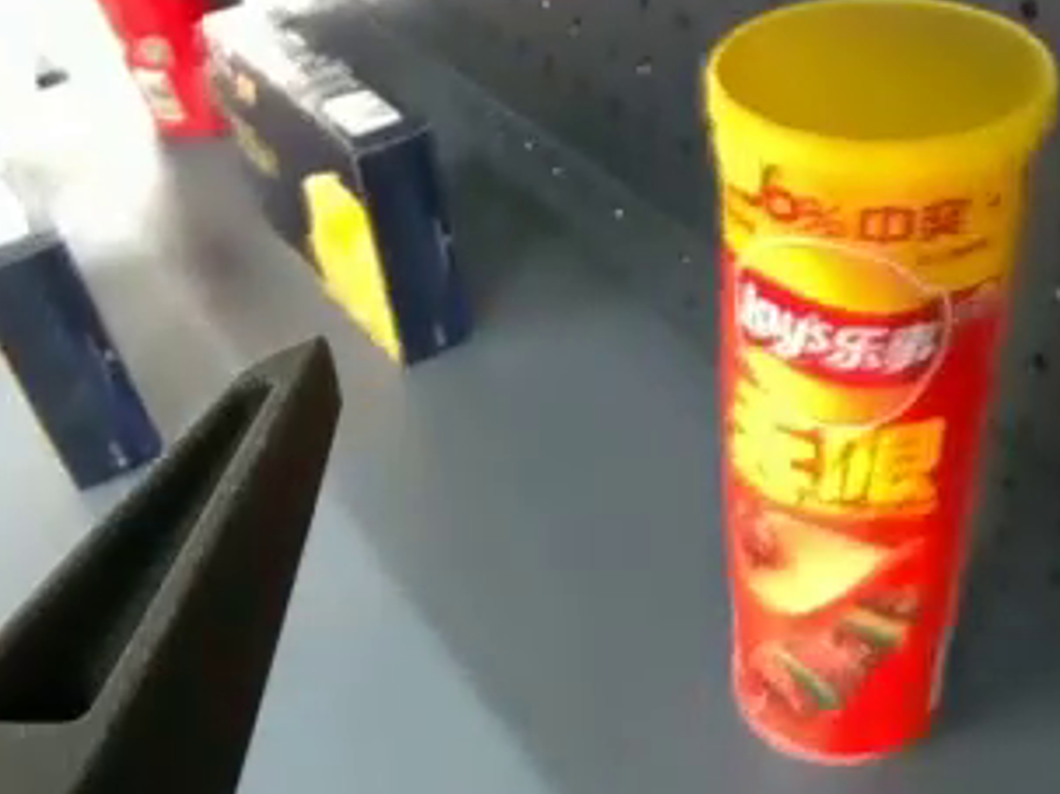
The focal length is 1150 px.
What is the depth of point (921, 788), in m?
0.339
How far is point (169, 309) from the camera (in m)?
0.513
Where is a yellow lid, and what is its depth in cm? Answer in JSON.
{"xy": [886, 75], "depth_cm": 22.9}
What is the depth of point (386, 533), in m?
0.419
